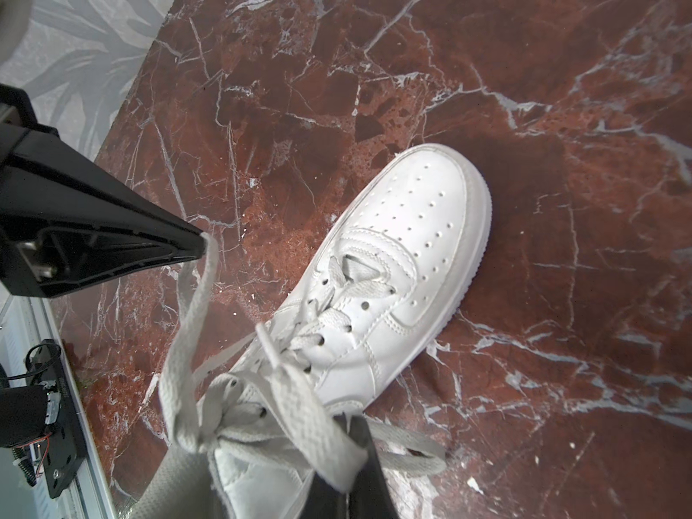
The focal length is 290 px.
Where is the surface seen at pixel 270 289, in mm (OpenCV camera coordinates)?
(-68, 25, 262)

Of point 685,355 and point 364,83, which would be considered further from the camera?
point 364,83

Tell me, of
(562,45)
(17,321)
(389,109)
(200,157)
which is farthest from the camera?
(17,321)

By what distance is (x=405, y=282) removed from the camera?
0.14m

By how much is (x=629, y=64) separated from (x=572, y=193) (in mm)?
75

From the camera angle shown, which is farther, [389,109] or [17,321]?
[17,321]

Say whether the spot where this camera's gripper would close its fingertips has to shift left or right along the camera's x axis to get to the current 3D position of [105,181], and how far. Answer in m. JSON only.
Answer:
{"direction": "left", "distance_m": 0.113}

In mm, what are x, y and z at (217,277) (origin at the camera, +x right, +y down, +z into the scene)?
(-130, 17, 296)

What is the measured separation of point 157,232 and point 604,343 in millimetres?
235

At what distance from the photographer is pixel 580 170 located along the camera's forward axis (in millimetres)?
171

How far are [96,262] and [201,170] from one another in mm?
215

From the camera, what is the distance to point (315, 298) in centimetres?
15.7

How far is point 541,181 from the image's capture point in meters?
0.18

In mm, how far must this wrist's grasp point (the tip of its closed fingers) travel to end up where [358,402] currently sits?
56

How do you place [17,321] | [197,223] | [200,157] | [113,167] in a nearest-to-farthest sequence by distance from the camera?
[197,223] < [200,157] < [113,167] < [17,321]

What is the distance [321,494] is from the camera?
0.206ft

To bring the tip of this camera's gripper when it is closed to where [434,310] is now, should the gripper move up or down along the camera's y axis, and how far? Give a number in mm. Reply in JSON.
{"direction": "up", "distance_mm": 26}

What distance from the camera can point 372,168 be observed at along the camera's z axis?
236 mm

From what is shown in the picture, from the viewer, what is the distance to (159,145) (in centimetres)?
40.2

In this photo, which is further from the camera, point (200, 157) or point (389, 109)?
point (200, 157)

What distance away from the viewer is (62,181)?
0.13m

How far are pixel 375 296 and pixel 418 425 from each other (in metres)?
0.10

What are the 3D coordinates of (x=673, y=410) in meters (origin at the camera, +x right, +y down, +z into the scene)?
(0.152, 0.065, 0.136)

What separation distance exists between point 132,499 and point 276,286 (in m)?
0.26

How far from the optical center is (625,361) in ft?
0.48

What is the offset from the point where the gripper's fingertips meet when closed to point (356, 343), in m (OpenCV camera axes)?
(0.006, -0.014, 0.045)

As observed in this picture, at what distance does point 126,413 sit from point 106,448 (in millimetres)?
49
